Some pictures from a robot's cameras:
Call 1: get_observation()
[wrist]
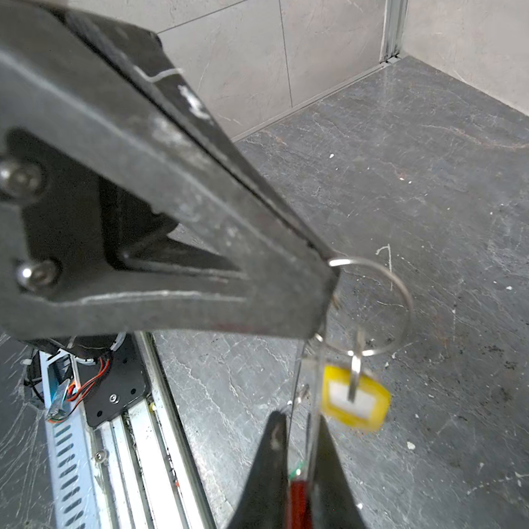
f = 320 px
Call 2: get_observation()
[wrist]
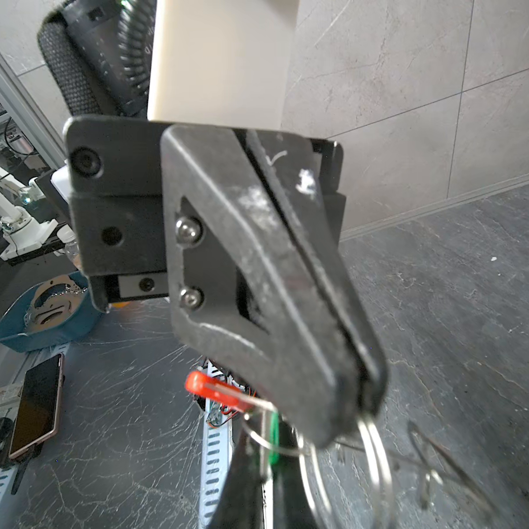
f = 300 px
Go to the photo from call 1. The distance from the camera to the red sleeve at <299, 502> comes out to 0.063 meters.
